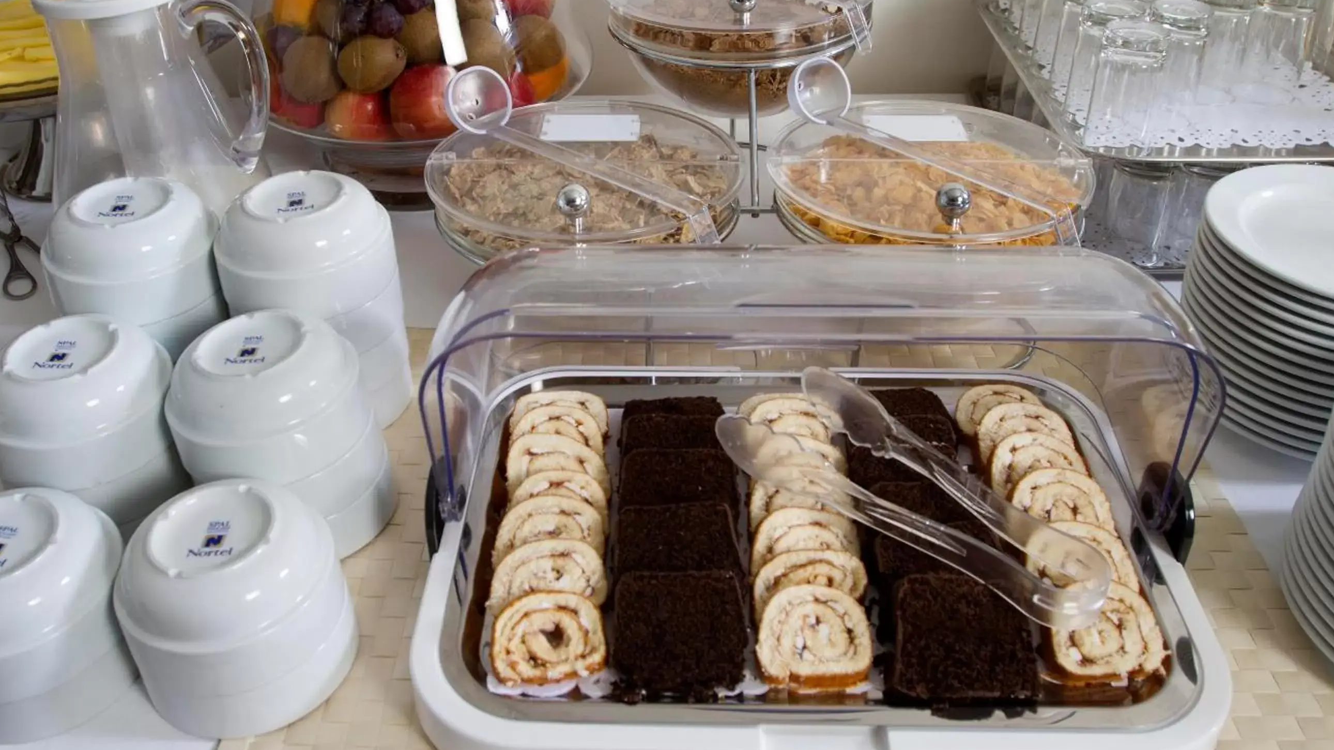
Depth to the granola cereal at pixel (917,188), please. About 0.912 m.
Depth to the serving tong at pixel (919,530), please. About 0.742 m.
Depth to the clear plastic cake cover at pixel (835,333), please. About 0.776 m.
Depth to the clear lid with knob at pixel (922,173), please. About 0.924 m.
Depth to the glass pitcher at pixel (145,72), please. About 0.878 m.
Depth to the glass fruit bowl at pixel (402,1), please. About 0.971 m.
